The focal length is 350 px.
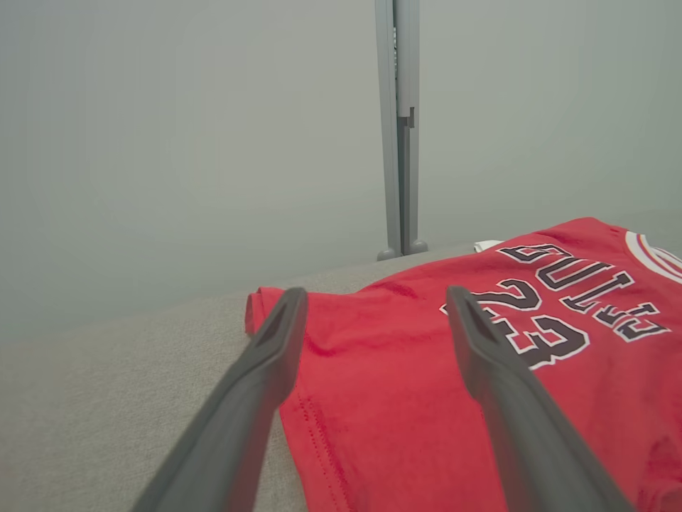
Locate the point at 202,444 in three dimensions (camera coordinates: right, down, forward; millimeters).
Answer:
(-21, 29, 57)

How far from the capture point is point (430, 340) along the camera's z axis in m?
0.234

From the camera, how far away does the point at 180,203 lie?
22.55 inches

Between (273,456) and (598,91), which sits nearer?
(273,456)

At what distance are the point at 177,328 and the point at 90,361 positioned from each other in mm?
66

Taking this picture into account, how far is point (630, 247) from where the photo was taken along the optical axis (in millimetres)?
308

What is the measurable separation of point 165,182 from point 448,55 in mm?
502

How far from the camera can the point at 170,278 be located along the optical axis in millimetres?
621

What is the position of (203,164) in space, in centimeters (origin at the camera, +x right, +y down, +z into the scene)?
(-20.8, -14.0, 55.7)

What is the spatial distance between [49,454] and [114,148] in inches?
16.95

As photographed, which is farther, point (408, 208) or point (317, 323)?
point (408, 208)

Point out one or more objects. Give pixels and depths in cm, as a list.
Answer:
- garment (567, 356): 21.2 cm

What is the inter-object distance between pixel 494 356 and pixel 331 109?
557mm

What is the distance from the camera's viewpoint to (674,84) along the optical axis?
2.198 feet

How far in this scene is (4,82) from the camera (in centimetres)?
45.5

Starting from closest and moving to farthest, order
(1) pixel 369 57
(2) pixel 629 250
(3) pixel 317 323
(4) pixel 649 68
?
(3) pixel 317 323 → (2) pixel 629 250 → (1) pixel 369 57 → (4) pixel 649 68

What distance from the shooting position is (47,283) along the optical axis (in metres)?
0.573

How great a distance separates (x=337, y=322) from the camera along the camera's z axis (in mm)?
257
